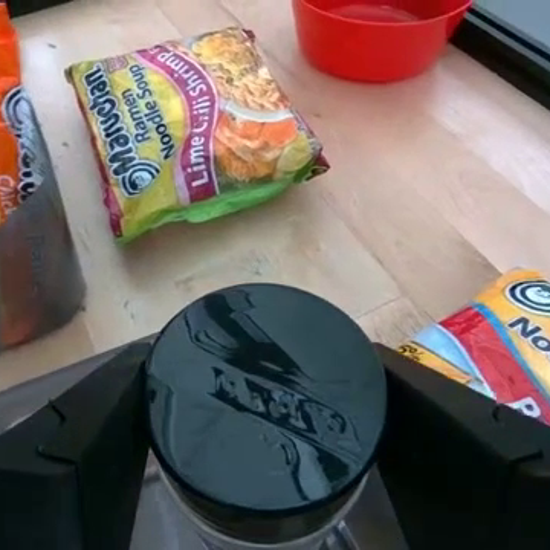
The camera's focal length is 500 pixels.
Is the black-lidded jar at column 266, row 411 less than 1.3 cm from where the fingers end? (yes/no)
no

